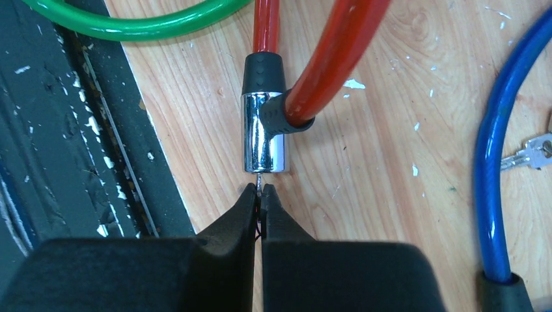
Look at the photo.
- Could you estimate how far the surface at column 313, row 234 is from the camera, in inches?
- The camera is 6.7 in from the surface at column 313, row 234.
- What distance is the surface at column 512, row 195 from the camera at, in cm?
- About 16.7 cm from the camera.
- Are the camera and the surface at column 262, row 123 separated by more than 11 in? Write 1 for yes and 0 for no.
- 0
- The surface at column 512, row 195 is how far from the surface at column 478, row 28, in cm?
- That's roughly 10.1 cm.
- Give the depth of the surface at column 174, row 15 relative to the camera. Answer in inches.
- About 5.9 in from the camera.
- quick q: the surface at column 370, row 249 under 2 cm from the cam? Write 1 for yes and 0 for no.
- 0
